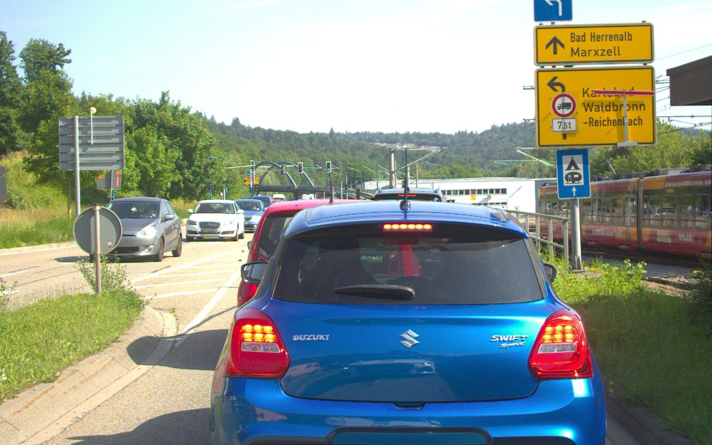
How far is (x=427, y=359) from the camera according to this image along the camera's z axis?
523 centimetres

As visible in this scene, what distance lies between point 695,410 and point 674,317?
5.44m

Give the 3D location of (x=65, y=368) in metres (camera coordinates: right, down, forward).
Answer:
(-2.25, 1.16, 9.91)

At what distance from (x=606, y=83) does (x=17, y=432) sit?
13.1 meters

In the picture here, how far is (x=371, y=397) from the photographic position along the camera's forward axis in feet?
17.1

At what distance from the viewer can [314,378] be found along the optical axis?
5235mm

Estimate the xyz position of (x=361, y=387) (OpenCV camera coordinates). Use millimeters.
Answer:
(30, 693, 5224)

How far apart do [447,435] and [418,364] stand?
31 cm

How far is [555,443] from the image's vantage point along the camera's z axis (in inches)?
203

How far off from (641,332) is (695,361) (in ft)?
5.95

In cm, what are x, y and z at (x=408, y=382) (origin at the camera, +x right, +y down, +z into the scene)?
(23, 68, 524)

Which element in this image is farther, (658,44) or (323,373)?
(658,44)

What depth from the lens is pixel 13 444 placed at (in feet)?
25.0

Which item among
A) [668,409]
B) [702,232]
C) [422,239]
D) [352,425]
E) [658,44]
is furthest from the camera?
[702,232]

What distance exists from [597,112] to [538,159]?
112 cm

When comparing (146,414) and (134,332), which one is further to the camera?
(134,332)

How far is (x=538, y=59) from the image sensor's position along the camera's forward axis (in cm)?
1915

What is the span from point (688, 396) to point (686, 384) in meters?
0.49

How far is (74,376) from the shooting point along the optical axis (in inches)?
382

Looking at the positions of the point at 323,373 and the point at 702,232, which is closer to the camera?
the point at 323,373

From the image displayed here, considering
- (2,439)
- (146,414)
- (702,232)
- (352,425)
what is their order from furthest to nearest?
1. (702,232)
2. (146,414)
3. (2,439)
4. (352,425)

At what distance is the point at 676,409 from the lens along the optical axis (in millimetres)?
7924

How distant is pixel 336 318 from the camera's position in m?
5.30
